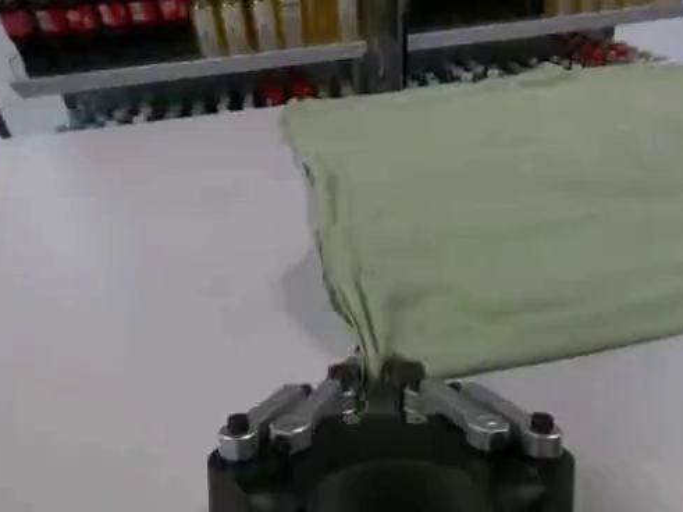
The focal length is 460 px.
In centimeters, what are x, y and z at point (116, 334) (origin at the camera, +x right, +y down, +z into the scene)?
(-13.2, 4.6, 27.0)

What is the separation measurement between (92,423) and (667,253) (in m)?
0.350

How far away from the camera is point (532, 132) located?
47.2 cm

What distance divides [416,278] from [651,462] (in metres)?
0.149

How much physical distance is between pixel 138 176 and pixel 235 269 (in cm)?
20.4

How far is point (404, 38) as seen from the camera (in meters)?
1.164

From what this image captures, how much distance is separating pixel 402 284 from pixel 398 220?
7.7cm

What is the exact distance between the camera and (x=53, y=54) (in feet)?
3.704

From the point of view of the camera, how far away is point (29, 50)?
3.643 feet

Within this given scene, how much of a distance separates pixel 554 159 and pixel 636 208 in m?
0.095

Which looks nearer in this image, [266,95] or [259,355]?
[259,355]

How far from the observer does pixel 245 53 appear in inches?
46.88

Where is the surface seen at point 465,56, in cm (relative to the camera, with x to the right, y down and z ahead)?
(40.5, -65.2, 149.8)

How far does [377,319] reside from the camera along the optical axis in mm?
259

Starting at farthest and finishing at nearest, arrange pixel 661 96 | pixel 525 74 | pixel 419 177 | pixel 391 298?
1. pixel 525 74
2. pixel 661 96
3. pixel 419 177
4. pixel 391 298

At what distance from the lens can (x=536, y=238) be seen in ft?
1.041

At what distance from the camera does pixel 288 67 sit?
1414 mm

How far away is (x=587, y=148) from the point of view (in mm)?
432

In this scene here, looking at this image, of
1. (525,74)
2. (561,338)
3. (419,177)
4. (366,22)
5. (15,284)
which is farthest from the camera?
(366,22)

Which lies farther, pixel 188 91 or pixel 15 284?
pixel 188 91

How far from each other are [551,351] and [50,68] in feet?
4.314

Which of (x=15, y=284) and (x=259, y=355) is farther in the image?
(x=15, y=284)

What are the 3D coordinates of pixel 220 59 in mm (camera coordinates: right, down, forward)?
(-307, -498, 1170)
